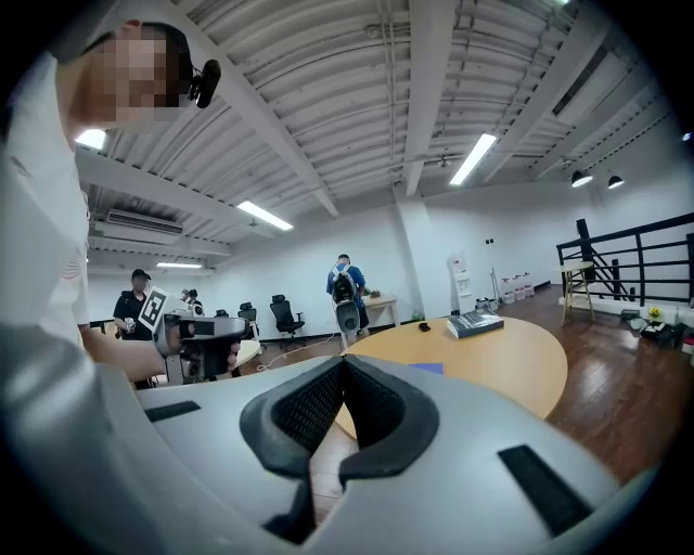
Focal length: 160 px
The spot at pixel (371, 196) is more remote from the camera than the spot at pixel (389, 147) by 1.3 metres.
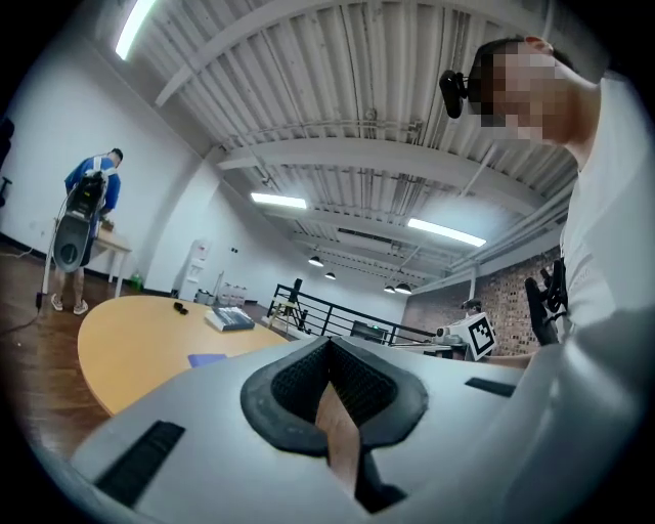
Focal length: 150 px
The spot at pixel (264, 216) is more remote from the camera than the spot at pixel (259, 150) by 2.3 metres.
